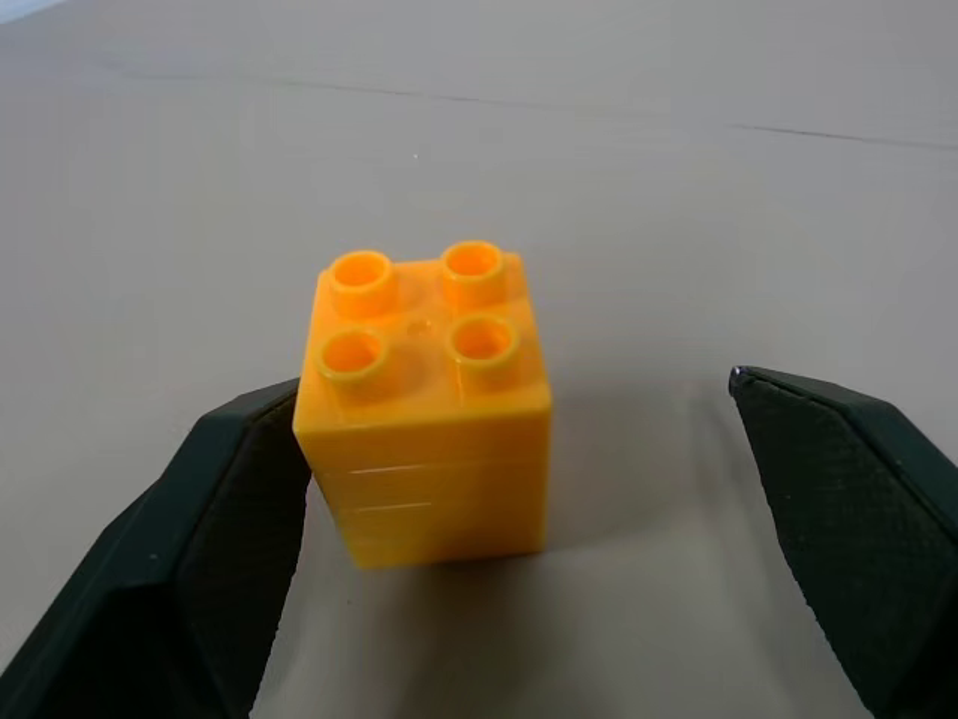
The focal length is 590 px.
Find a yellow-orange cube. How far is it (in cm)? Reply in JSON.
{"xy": [424, 402], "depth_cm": 7.1}
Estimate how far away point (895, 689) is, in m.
0.062
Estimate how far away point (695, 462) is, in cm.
10.4
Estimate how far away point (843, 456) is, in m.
0.070
